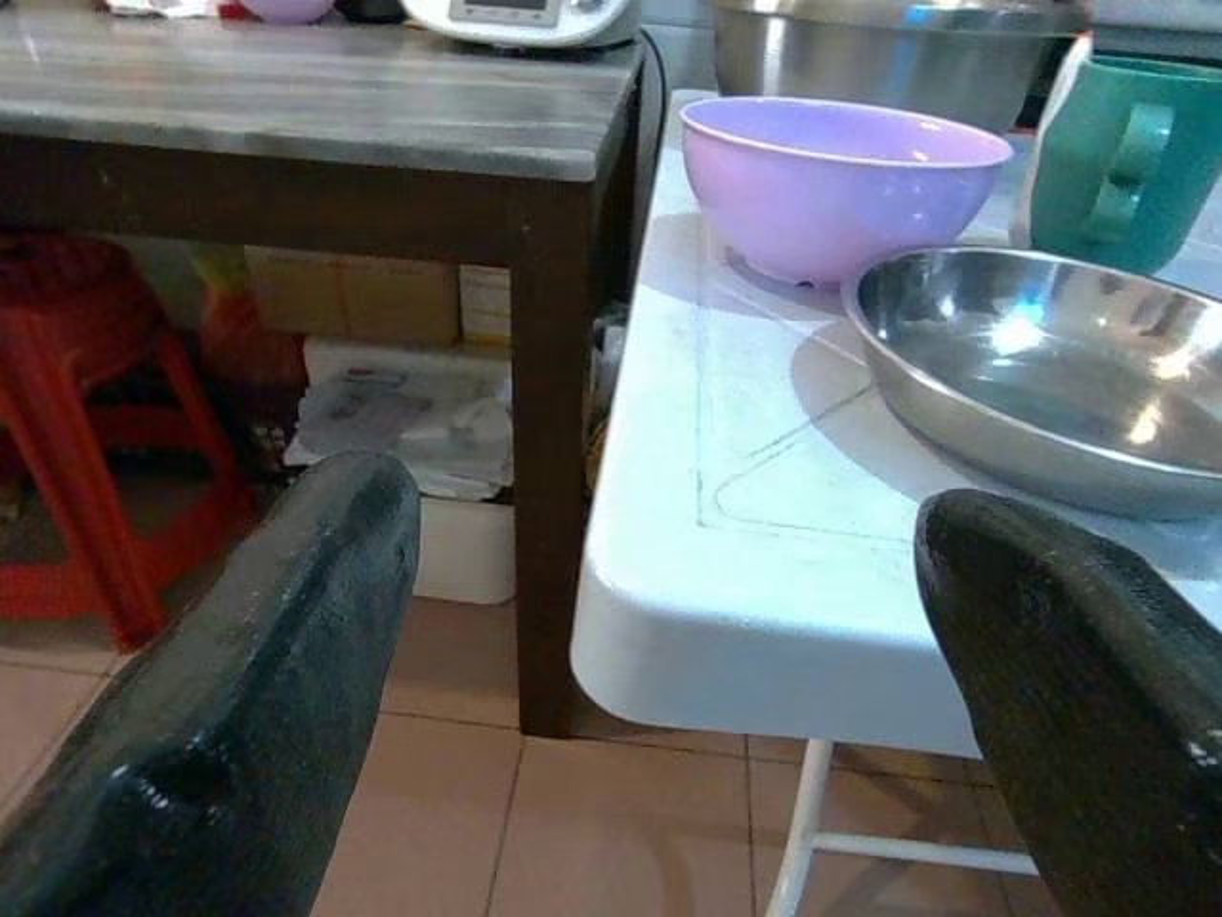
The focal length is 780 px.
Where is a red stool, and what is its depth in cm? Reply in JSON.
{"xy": [83, 319], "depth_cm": 87.4}
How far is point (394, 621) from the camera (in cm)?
9.2
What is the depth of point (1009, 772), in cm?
8.1
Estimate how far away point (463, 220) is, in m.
0.564
